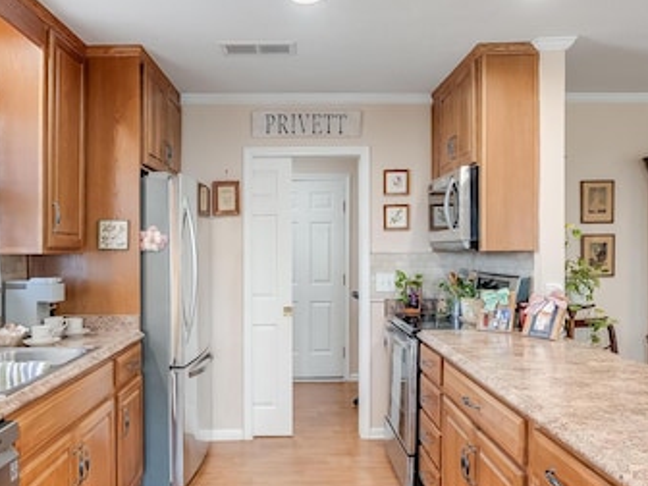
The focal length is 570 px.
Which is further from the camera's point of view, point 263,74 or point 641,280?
point 641,280

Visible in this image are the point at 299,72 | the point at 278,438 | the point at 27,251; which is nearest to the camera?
the point at 27,251

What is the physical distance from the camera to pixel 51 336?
268 centimetres

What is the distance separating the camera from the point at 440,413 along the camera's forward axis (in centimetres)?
278

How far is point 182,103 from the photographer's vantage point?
13.2 feet

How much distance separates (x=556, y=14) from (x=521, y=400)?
1841 mm

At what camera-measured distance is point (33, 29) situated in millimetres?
2510

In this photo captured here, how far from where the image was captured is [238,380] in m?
4.11

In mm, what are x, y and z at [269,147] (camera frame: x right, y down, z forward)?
(-399, -683, 4035)

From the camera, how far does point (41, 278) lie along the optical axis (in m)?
2.94

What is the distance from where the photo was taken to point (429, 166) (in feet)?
13.4

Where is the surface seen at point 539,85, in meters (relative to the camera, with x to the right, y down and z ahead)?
(1.14, -0.84, 3.09)

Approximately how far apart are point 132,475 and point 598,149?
375cm

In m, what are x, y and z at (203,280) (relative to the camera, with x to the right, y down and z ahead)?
(-0.87, 0.27, 4.04)

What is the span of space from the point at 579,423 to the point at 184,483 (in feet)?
7.86

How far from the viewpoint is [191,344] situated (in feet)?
11.4

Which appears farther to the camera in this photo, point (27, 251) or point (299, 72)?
point (299, 72)

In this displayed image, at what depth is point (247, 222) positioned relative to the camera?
409 cm

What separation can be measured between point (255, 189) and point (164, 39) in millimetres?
1412

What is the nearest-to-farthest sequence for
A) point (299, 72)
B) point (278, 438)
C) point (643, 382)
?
point (643, 382)
point (299, 72)
point (278, 438)

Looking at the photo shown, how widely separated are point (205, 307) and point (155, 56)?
1749mm

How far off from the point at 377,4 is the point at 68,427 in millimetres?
2173
